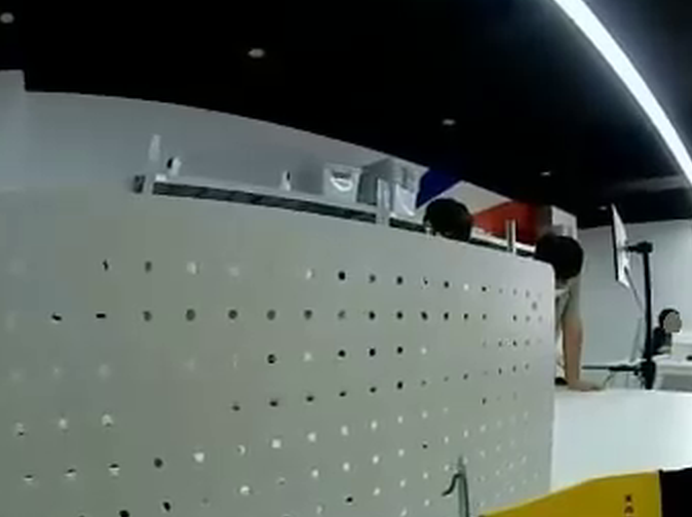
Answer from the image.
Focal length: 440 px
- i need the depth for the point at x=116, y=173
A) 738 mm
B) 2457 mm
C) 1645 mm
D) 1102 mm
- B
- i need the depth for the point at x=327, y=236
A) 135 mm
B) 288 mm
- B
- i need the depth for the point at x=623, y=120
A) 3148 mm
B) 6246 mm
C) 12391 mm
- A
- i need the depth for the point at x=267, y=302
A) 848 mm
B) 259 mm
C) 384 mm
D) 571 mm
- B
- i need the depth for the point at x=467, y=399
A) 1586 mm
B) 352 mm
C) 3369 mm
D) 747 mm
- B
